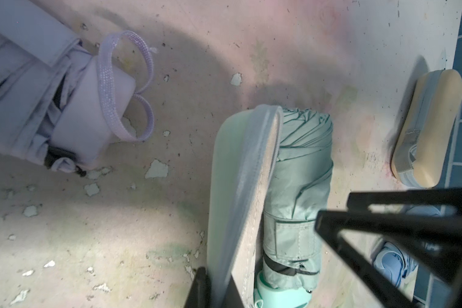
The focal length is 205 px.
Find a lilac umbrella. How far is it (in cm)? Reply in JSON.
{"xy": [21, 99], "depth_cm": 8.7}
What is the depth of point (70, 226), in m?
0.122
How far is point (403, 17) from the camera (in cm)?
30.3
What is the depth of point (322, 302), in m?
0.268
